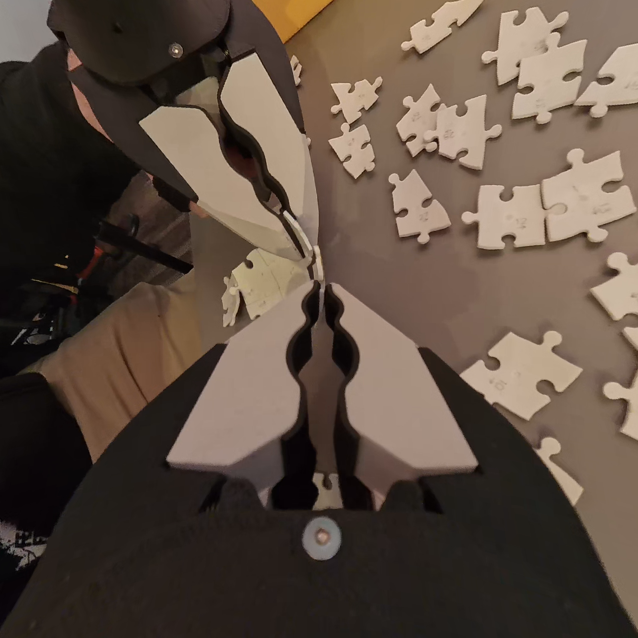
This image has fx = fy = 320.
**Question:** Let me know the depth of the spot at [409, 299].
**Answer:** Approx. 158 mm.

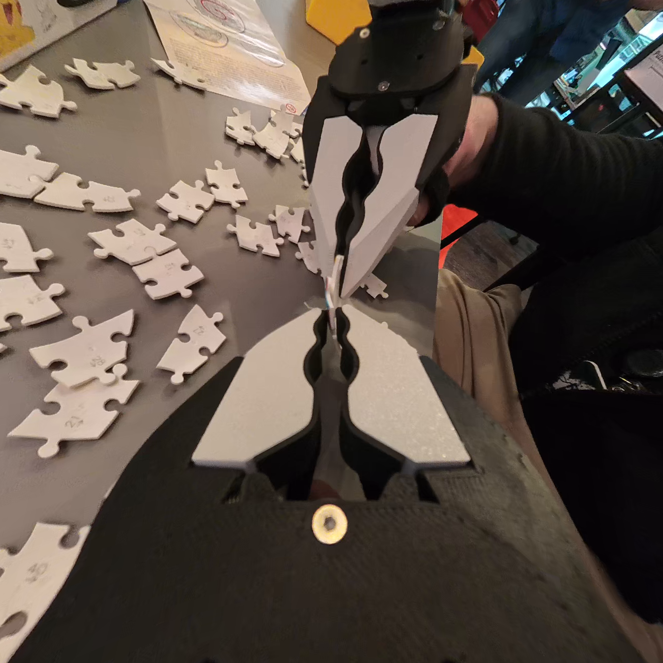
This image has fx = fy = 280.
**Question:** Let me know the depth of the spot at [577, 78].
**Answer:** Approx. 3512 mm.

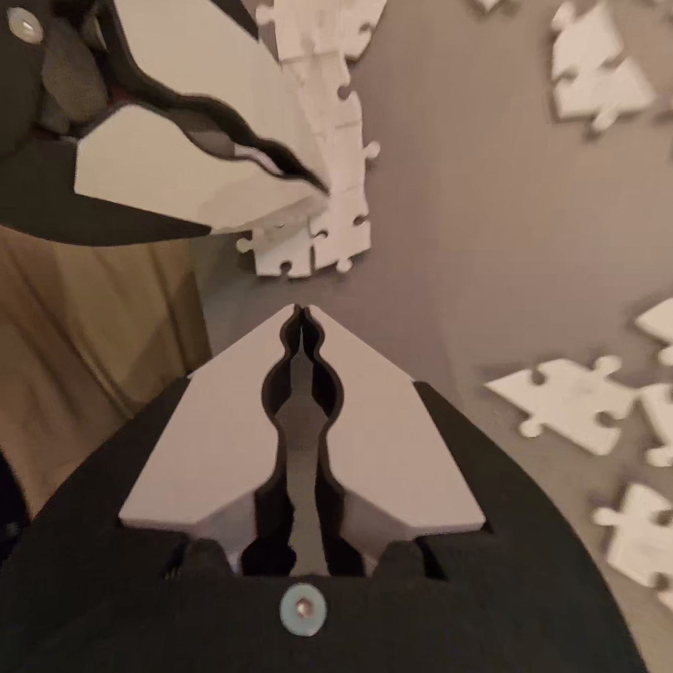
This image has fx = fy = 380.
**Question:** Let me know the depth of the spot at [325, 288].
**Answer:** Approx. 164 mm.

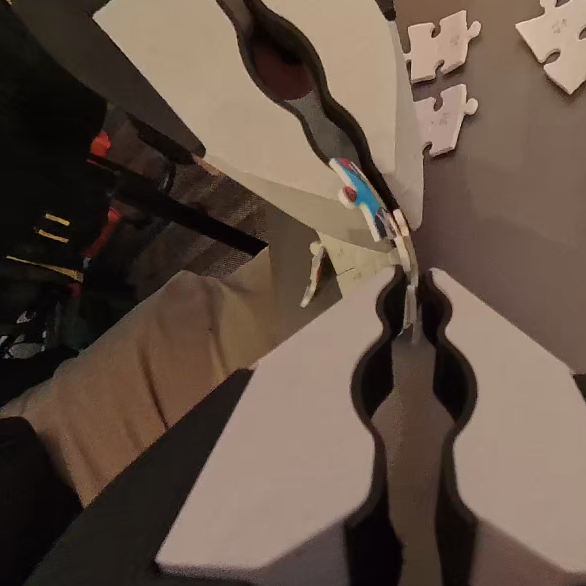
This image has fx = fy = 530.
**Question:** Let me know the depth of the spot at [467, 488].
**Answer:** Approx. 69 mm.

